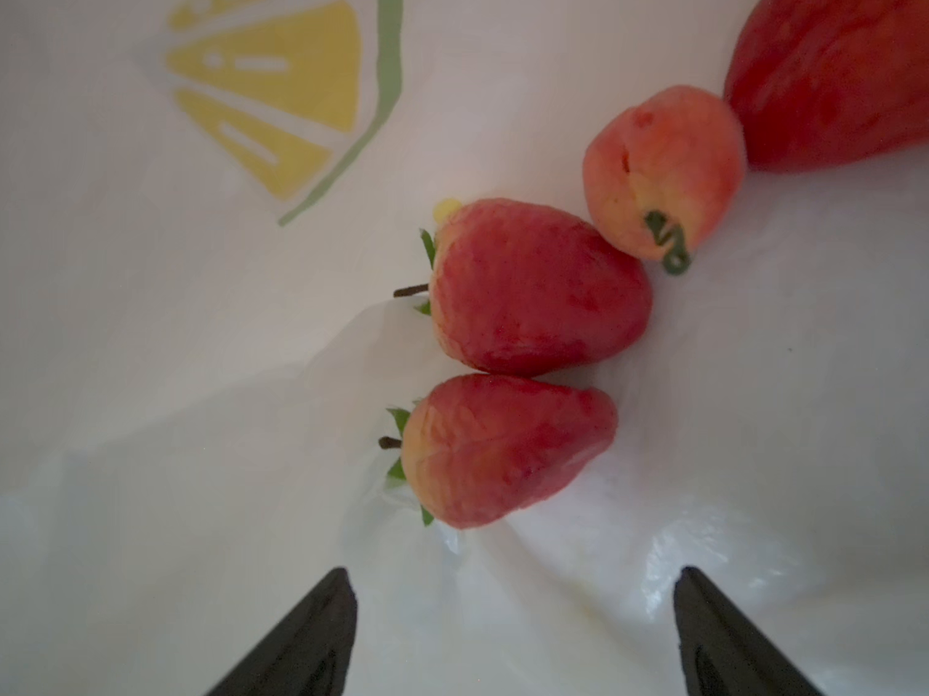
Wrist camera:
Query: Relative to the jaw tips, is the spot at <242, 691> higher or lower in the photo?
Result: lower
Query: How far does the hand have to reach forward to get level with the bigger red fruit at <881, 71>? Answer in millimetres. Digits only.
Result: 27
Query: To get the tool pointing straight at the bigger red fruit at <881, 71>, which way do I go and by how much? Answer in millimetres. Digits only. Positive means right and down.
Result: [68, -96]
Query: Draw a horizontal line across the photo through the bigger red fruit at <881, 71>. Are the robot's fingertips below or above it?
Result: below
